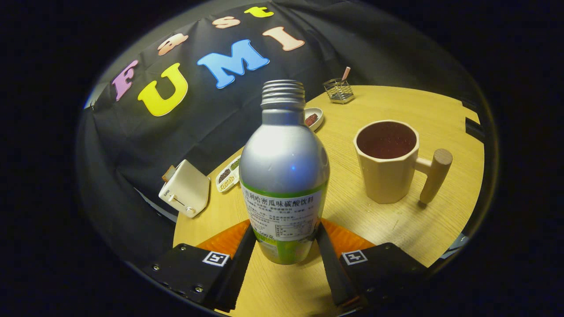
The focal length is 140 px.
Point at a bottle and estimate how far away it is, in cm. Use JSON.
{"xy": [284, 176], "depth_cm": 7.6}
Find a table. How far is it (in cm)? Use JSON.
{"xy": [397, 229], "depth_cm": 14.0}
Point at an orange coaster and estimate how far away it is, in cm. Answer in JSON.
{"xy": [224, 240], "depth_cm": 9.5}
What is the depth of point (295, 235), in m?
0.098
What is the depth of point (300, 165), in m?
0.078
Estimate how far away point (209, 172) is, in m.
0.719
